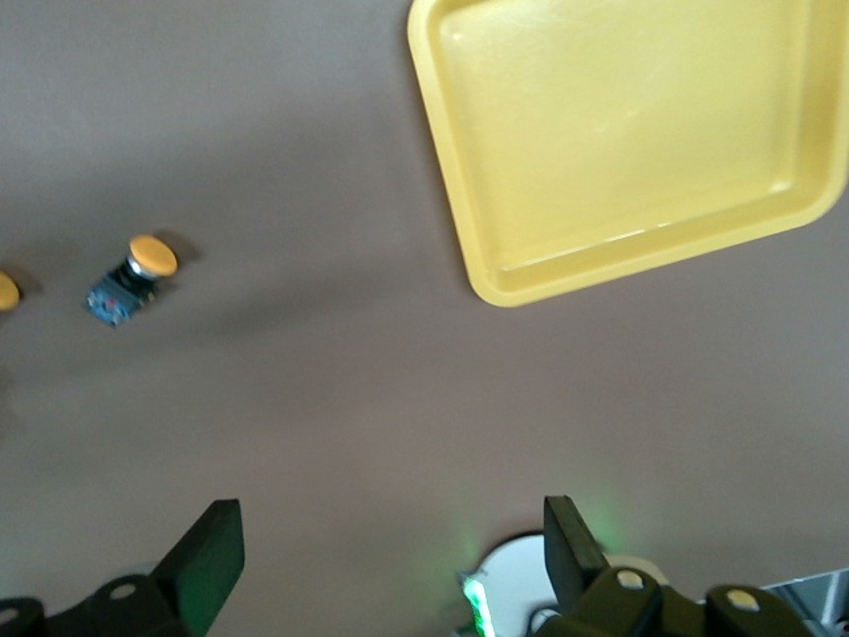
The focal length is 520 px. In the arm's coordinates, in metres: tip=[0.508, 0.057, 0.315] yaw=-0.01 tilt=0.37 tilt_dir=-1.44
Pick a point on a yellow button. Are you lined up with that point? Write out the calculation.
Yellow button: at (154, 258)
Spot straight below the gripper: (390, 220)
Gap right in the picture ≈ -0.193 m
Gap up in the picture ≈ -0.017 m
Picture right, in the arm's axes = (cos(yaw), sin(yaw)) = (cos(-0.01), sin(-0.01)) = (1.000, -0.010)
Picture up, in the arm's axes = (-sin(yaw), cos(yaw)) = (0.010, 1.000)
Move = gap right × picture right + gap up × picture up = -0.193 × (1.000, -0.010) + (-0.017) × (0.010, 1.000) = (-0.193, -0.015) m
New position = tip + move = (0.508, 0.057) + (-0.193, -0.015) = (0.315, 0.042) m
Length of the move = √((-0.193)² + (-0.015)²) = 0.194 m
Lined up (within 0.02 m)? 0.194 ≥ 0.02, so no
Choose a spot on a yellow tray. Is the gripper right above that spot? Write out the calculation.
Yellow tray: at (620, 138)
Spot straight below the gripper: (390, 220)
Gap right in the picture ≈ 0.196 m
Gap up in the picture ≈ 0.065 m
Picture right, in the arm's axes = (cos(yaw), sin(yaw)) = (cos(-0.01), sin(-0.01)) = (1.000, -0.010)
Picture up, in the arm's axes = (-sin(yaw), cos(yaw)) = (0.010, 1.000)
Move = gap right × picture right + gap up × picture up = 0.196 × (1.000, -0.010) + 0.065 × (0.010, 1.000) = (0.197, 0.063) m
New position = tip + move = (0.508, 0.057) + (0.197, 0.063) = (0.705, 0.120) m
Length of the move = √(0.197² + 0.063²) = 0.207 m
Lined up (within 0.02 m)? 0.207 ≥ 0.02, so no
